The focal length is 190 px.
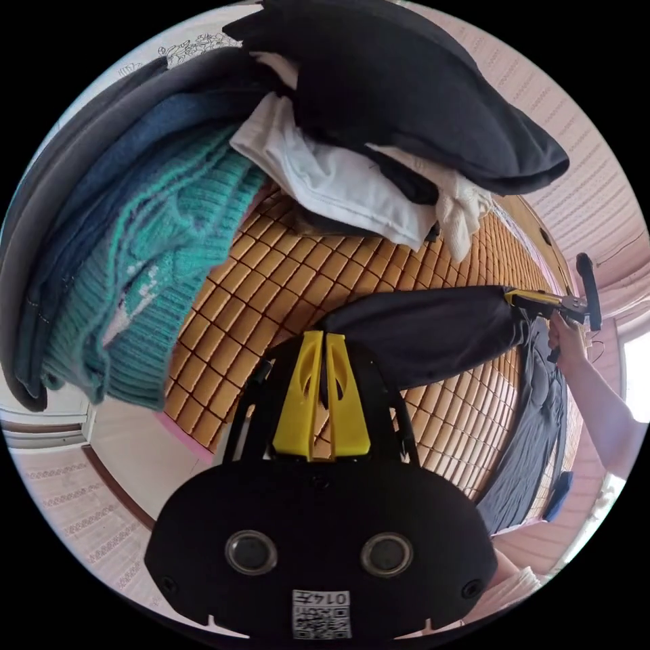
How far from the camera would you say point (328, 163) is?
13.0cm

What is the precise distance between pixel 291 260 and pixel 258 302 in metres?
0.076

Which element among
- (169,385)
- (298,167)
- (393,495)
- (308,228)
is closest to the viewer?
(393,495)

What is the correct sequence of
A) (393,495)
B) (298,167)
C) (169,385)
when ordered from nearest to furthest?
(393,495) < (298,167) < (169,385)

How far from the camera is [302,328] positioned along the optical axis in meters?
0.238

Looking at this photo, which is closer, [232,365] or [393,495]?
[393,495]

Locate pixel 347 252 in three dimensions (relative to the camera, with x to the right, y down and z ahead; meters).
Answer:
(0.027, -0.118, 0.272)

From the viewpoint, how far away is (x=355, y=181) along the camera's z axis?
15.4 cm

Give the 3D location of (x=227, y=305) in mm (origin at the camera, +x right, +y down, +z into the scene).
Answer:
(-132, -34, 228)

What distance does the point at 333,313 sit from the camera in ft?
0.781

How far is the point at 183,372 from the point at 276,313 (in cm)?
14.7

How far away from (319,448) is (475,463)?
0.304 meters

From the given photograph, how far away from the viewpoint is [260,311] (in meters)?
0.233

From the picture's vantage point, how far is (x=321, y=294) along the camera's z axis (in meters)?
0.251

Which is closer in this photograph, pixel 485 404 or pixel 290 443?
pixel 290 443

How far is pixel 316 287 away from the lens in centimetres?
25.2

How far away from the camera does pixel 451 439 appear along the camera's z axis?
23.8cm

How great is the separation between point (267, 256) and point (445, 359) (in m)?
0.301

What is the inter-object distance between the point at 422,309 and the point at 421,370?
88mm

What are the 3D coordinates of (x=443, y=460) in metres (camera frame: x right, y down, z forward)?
(0.182, 0.207, 0.229)

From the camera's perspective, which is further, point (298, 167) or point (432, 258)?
point (432, 258)

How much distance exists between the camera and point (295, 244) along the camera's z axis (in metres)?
0.262

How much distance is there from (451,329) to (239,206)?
31.6 centimetres
